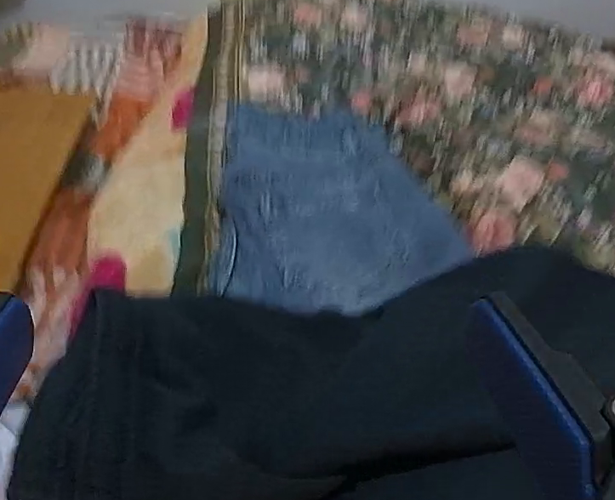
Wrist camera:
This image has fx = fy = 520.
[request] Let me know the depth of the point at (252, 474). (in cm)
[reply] I'd say 25.4 cm.
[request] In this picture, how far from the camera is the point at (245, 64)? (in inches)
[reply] About 25.4 in from the camera.
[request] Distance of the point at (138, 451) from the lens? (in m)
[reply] Depth: 0.261 m.
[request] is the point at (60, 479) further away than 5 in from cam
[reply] Yes.
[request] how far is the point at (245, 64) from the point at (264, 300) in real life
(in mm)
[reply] ~369 mm
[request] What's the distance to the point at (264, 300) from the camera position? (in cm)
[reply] Estimated at 41.1 cm.
